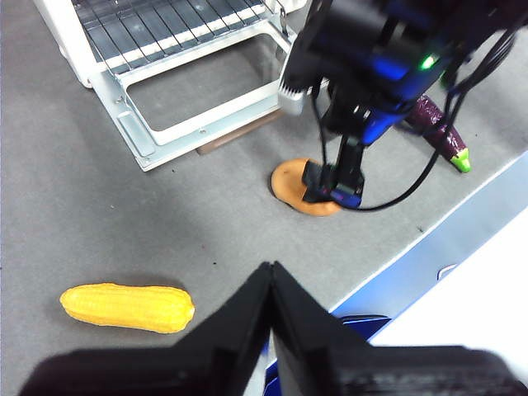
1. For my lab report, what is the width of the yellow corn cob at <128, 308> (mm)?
~42 millimeters
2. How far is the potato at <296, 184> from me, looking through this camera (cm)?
~46.6 centimeters
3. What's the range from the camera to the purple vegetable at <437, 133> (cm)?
~53.6 centimeters
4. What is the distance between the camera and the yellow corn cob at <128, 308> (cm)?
~37.8 centimeters
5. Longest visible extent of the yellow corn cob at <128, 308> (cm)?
~13.6 centimeters
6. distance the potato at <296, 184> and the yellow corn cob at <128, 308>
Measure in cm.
~23.4 centimeters
